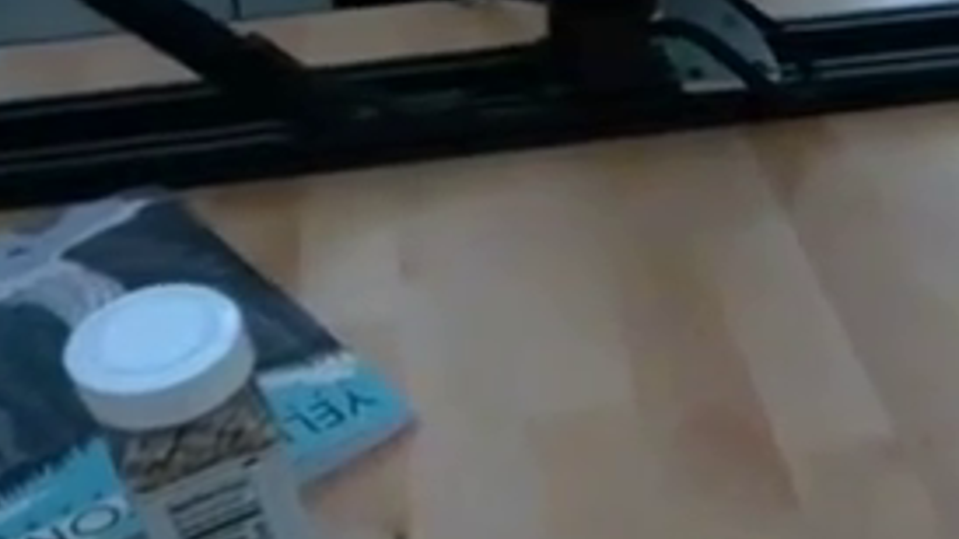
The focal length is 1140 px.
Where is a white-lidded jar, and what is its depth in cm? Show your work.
Location: (162, 358)
Edge pixels: (129, 494), (277, 428)
Apparent span = sqrt((277 - 129)**2 + (494 - 428)**2) = 162 px
Real span ~ 4.1 cm
Distance from the camera = focal length * real span / apparent span = 1140 * 4.1 / 162 = 28.9 cm
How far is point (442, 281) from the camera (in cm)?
48.6
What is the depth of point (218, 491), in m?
0.307
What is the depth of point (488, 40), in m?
0.656
